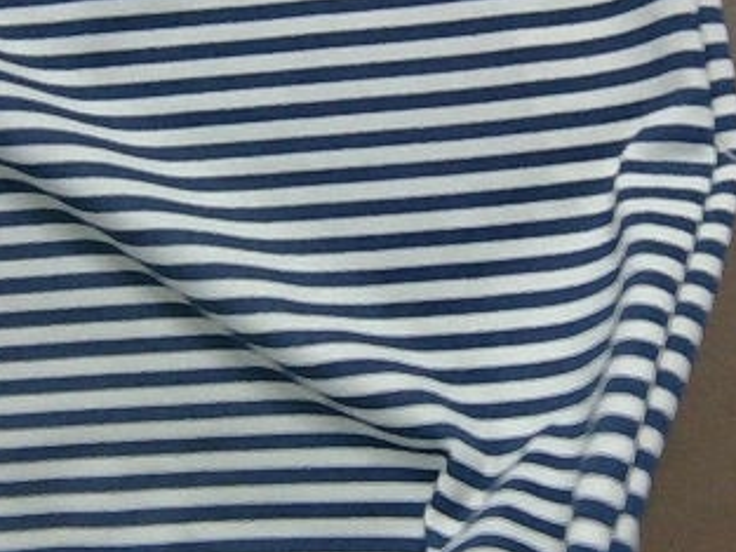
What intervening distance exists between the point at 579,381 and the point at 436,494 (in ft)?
0.105

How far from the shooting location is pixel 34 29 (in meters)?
0.204

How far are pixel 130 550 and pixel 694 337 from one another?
107 mm

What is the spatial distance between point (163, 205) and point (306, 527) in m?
0.064

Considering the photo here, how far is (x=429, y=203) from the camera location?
19.6 centimetres

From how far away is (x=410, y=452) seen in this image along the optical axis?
0.646ft

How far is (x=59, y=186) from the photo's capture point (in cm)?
19.7

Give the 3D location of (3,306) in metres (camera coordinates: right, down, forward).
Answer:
(-0.067, 0.005, 0.205)

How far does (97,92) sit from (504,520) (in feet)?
0.347

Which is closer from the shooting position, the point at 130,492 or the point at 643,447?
the point at 643,447

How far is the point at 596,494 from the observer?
0.164 m

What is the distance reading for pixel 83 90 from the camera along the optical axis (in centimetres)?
20.2

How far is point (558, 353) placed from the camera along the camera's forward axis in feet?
0.632

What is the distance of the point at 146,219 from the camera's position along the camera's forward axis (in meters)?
0.197

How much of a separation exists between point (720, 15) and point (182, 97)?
0.324 ft

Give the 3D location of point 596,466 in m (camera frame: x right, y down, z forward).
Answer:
(0.035, 0.029, 0.167)

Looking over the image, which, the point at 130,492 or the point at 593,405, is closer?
the point at 593,405

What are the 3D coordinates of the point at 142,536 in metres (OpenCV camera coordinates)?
(-0.041, 0.047, 0.204)

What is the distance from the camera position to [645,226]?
0.186m

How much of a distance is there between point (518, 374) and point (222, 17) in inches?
3.34

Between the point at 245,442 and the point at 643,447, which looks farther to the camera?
the point at 245,442
